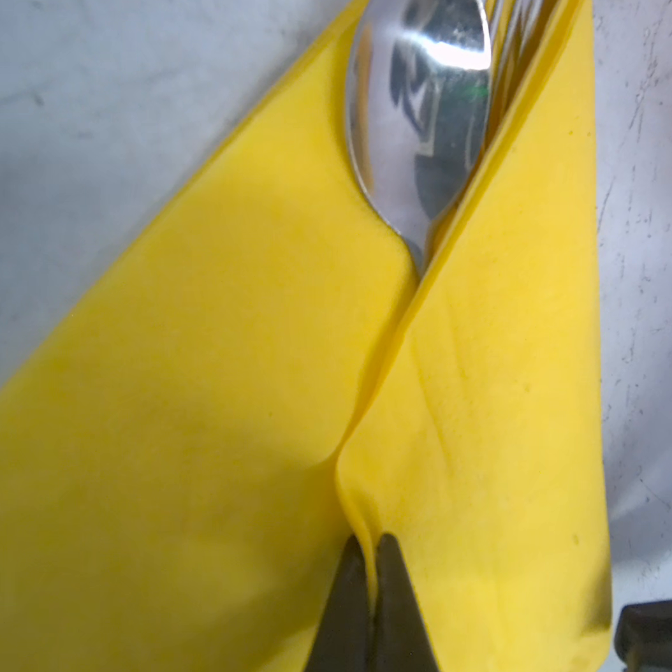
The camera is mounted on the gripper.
- If the napkin at (268, 397) stays put, which way does the spoon at (417, 97) go to reach it, right or left?
A: left
B: right
- A: left
- Ignoring left and right, is the napkin at (268, 397) up or down from the spoon at (417, 97) in the picture?
A: down
B: up
- A: down
